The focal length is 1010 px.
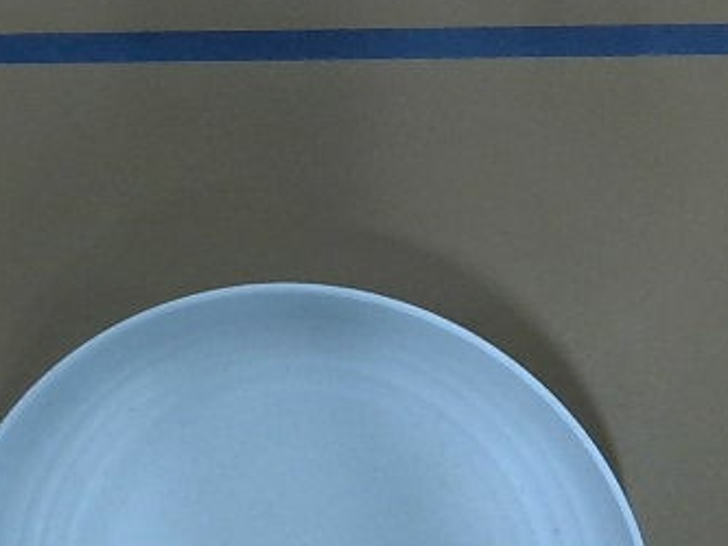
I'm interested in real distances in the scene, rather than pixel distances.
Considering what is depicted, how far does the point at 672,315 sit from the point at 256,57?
16.2 cm

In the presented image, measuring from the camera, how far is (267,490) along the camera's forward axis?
0.349 meters

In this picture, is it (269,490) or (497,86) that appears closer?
(497,86)

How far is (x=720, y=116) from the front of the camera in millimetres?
324

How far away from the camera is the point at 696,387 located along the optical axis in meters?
0.339

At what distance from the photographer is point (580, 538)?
1.084ft

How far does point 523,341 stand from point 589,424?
0.117 ft

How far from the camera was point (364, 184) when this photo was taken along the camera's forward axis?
336mm

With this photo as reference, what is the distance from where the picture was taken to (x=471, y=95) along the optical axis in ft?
1.077

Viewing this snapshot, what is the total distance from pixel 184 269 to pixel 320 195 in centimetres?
5.3

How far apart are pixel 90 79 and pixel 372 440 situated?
0.153 m

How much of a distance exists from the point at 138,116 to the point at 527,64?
13.0 cm

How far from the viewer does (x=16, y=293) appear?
348 millimetres

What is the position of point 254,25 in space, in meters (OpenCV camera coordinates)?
(-0.036, -0.082, 0.329)

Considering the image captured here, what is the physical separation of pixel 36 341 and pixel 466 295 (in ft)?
0.485

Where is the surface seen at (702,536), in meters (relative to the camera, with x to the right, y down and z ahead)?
(0.114, 0.088, 0.347)

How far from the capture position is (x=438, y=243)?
337 mm

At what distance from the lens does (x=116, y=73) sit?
0.334 metres

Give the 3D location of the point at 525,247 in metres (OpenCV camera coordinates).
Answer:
(0.054, -0.008, 0.336)

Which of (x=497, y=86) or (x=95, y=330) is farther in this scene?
(x=95, y=330)
